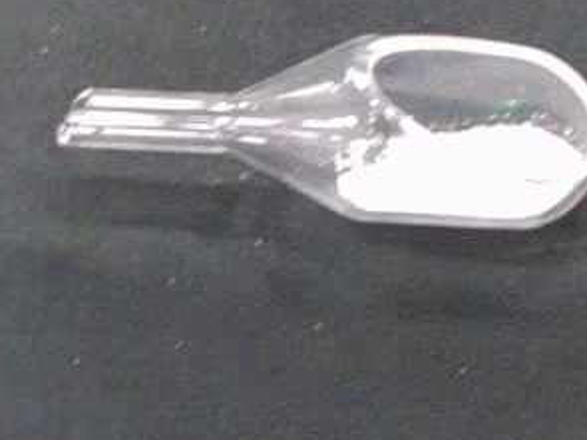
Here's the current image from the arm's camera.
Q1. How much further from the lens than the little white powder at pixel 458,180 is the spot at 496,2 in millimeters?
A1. About 40 millimeters.

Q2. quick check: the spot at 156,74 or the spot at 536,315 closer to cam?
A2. The spot at 536,315.

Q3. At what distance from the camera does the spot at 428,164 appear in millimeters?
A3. About 228 millimeters.

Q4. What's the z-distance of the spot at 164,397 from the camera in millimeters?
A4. About 220 millimeters.

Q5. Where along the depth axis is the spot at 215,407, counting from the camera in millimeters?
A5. About 217 millimeters.

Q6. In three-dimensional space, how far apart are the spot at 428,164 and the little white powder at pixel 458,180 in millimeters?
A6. About 6 millimeters.

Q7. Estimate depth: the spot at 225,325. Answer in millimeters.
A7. About 227 millimeters.

